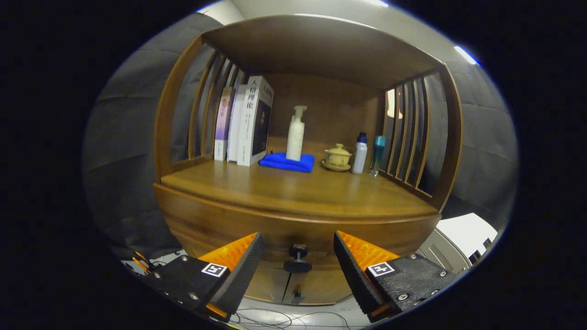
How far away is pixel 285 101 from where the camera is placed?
0.473 meters

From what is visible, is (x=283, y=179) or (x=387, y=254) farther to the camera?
(x=283, y=179)

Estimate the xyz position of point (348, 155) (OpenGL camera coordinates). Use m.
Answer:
(0.143, 0.049, -0.398)

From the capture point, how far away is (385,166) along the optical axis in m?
0.446

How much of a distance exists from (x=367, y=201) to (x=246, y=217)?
193mm

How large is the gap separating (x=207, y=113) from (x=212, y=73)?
12.7 centimetres

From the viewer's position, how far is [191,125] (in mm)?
265

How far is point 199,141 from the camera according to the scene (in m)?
0.318

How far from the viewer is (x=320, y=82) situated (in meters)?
0.445

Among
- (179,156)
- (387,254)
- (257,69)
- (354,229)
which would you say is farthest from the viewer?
(179,156)

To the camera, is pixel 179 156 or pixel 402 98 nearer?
pixel 402 98

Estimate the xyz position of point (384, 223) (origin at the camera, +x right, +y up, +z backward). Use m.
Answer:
(0.124, -0.085, -0.175)

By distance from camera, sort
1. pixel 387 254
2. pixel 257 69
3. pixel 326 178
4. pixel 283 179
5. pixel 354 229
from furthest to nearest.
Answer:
pixel 257 69 > pixel 326 178 > pixel 283 179 > pixel 354 229 > pixel 387 254

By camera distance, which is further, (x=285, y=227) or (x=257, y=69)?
(x=257, y=69)

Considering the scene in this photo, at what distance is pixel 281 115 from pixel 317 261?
0.490m

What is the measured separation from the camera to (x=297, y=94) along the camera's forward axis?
0.463 metres

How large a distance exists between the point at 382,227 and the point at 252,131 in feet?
1.150

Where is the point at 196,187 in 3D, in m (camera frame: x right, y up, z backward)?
(-0.163, -0.031, -0.203)

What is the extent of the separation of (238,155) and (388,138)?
1.579 ft

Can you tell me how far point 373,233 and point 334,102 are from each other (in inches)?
18.70

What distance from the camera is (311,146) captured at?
515 mm

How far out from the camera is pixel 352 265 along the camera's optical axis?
0.081 m

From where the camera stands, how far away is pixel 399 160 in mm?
352
